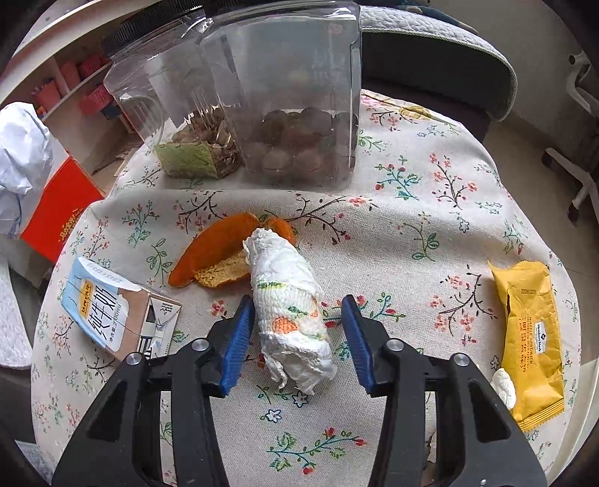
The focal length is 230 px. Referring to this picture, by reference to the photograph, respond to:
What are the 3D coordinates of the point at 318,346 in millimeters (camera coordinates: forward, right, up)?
(96, 8, -45)

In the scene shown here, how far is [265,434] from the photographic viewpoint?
94mm

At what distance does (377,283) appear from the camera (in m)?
0.13

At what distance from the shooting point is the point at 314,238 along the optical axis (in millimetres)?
148

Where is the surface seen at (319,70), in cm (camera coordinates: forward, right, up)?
(9.6, 1.0, 9.1)

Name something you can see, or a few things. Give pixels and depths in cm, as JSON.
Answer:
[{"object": "tabletop", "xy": [430, 232], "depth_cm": 13.3}, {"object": "rolled napkin", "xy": [290, 305], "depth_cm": 9.9}]

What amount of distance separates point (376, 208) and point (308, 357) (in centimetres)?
9.7

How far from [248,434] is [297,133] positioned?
18.7cm

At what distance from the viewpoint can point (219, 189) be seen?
0.16 metres

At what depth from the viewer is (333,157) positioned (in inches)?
6.14

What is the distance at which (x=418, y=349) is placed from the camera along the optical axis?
0.11 metres

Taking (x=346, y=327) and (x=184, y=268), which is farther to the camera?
(x=184, y=268)

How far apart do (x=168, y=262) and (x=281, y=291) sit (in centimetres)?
10.4

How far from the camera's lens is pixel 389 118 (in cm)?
20.0

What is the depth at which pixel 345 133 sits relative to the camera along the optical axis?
0.465ft

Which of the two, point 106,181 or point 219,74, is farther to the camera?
point 106,181

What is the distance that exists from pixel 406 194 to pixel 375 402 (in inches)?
5.67

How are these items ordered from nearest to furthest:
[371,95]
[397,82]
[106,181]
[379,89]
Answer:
[371,95] → [397,82] → [379,89] → [106,181]
